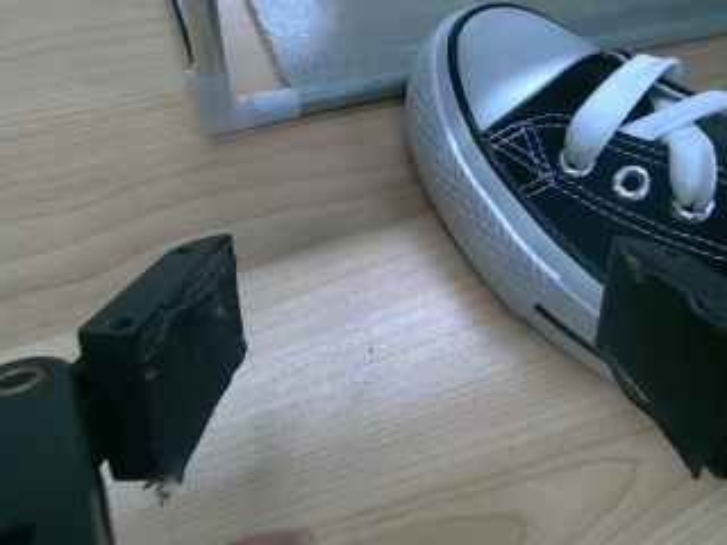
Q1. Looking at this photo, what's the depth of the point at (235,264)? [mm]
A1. about 102 mm

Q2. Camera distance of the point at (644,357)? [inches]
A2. about 3.4 in

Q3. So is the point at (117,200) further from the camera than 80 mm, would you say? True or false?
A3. true

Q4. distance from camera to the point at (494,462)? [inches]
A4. about 5.4 in

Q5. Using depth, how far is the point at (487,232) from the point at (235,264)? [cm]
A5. about 7.8 cm

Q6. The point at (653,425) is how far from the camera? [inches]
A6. about 5.7 in

